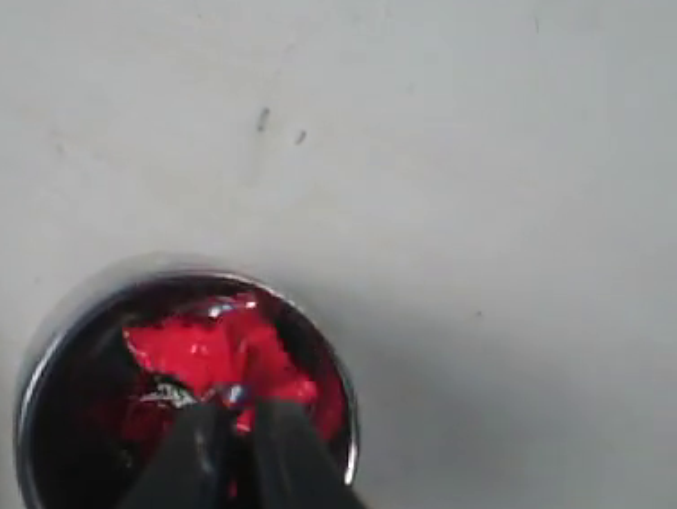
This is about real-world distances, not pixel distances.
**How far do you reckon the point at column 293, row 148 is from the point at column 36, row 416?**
Straight line: 116 mm.

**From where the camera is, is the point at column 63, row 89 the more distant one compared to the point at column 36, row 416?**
Yes.

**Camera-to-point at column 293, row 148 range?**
Its depth is about 252 mm.

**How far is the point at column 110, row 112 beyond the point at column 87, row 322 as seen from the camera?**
I'd say 72 mm.

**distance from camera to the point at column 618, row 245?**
Roughly 278 mm from the viewpoint.

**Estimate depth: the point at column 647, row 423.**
It's roughly 281 mm from the lens.

